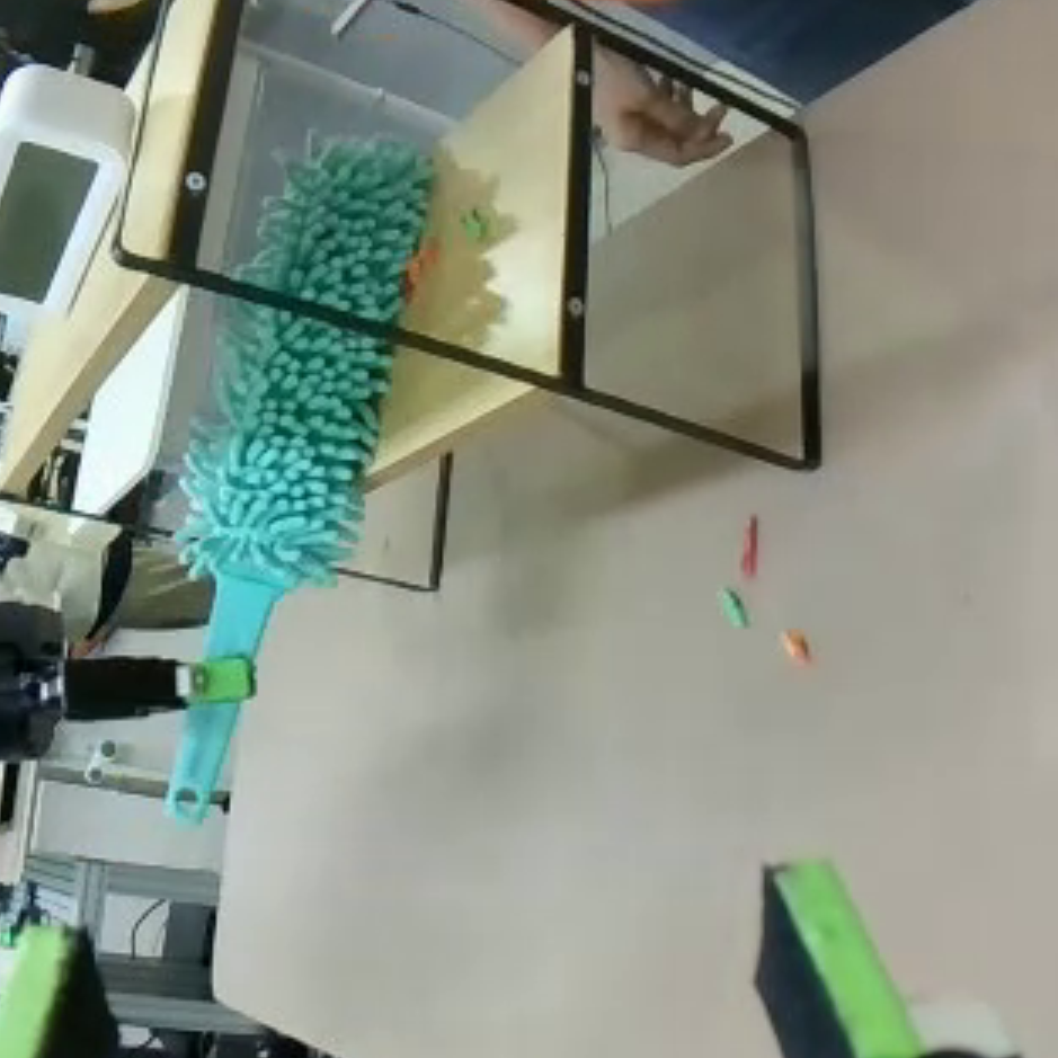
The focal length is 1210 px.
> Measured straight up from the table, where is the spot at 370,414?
0.17 metres.
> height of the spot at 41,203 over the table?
0.38 metres.
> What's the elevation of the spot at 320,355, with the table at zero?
0.20 metres.
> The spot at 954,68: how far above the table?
0.00 metres.
